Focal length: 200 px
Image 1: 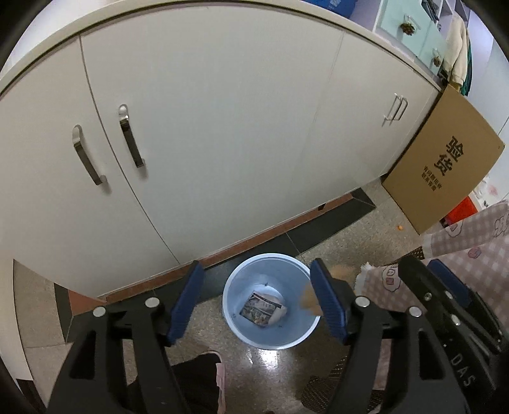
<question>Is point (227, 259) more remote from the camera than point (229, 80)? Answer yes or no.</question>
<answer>yes</answer>
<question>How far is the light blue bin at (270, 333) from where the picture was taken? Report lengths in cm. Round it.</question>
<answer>52 cm</answer>
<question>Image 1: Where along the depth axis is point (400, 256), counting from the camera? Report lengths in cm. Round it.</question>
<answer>84 cm</answer>
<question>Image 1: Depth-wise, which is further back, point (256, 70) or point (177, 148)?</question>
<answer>point (177, 148)</answer>
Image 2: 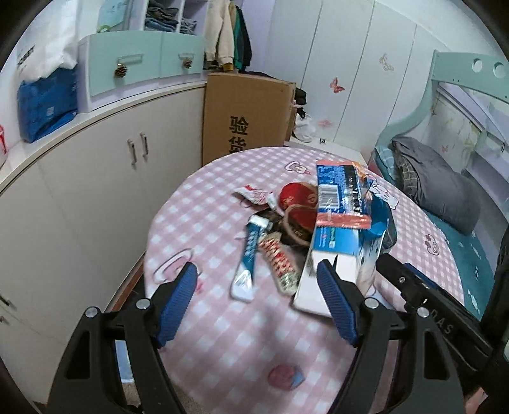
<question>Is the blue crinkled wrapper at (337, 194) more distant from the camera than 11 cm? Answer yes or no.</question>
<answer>yes</answer>
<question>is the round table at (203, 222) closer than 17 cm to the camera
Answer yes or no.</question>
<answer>no</answer>
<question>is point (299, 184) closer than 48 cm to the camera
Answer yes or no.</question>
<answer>yes</answer>
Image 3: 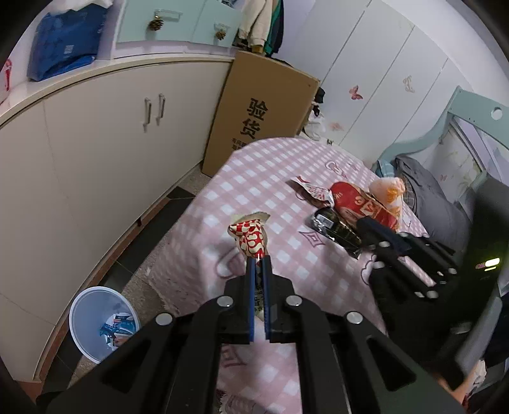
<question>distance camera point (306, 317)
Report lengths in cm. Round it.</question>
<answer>6 cm</answer>
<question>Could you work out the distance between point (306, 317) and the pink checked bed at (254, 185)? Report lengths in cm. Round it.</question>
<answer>19 cm</answer>
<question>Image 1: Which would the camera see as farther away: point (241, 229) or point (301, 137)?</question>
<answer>point (241, 229)</answer>
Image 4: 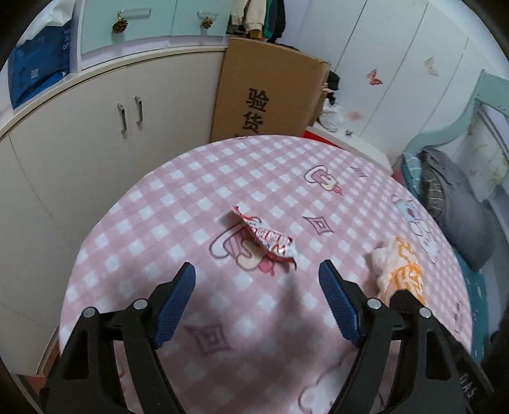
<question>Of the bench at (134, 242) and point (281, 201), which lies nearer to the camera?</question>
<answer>the bench at (134, 242)</answer>
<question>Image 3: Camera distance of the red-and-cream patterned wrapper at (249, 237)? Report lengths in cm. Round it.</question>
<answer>13 cm</answer>
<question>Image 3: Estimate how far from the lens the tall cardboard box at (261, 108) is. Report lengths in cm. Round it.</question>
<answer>92 cm</answer>
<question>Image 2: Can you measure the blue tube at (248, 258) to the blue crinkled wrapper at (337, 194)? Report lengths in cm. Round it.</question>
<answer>12 cm</answer>
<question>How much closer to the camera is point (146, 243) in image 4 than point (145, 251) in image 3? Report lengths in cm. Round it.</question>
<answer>68 cm</answer>
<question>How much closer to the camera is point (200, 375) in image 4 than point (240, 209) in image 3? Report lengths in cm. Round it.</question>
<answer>12 cm</answer>
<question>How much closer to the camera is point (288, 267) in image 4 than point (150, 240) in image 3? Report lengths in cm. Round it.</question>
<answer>71 cm</answer>
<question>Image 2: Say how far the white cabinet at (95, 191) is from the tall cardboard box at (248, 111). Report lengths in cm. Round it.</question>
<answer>80 cm</answer>
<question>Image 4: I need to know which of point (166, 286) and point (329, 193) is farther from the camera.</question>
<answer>point (329, 193)</answer>
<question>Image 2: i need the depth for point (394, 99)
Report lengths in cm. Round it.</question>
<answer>113 cm</answer>
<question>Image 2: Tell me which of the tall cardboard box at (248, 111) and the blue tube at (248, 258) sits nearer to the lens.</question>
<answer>the blue tube</answer>
